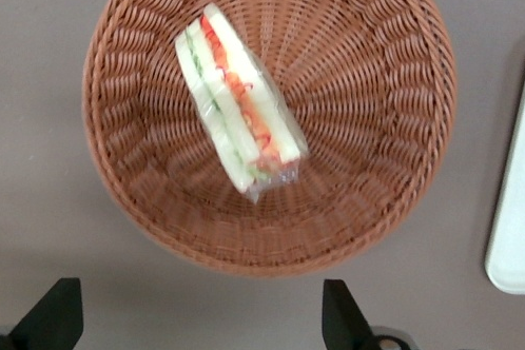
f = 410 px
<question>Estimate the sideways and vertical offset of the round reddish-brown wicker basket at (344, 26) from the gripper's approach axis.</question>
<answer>10.3 cm right, then 12.7 cm up.</answer>
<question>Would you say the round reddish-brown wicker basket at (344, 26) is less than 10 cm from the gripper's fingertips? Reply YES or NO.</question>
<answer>NO.</answer>
